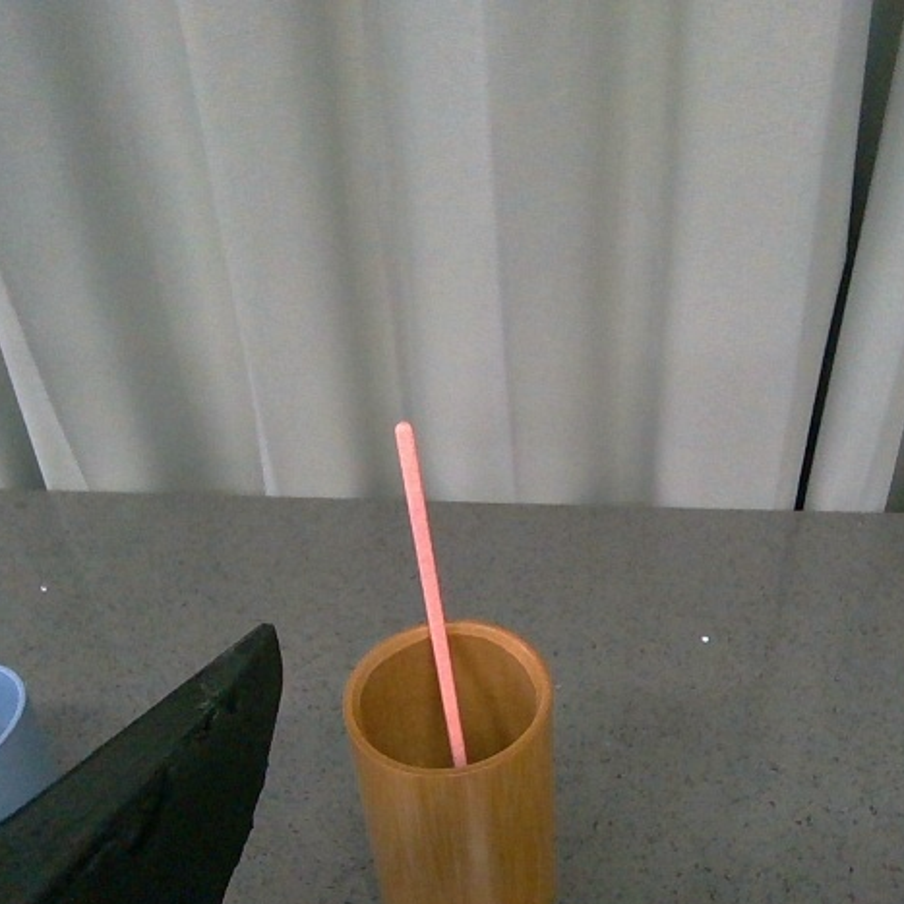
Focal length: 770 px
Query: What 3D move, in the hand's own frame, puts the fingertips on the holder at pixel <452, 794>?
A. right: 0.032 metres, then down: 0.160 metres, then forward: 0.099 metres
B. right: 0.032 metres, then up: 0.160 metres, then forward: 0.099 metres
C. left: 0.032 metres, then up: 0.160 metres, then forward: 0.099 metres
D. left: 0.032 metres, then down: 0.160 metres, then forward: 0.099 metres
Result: D
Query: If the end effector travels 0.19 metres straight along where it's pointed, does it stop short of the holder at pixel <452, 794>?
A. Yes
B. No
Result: B
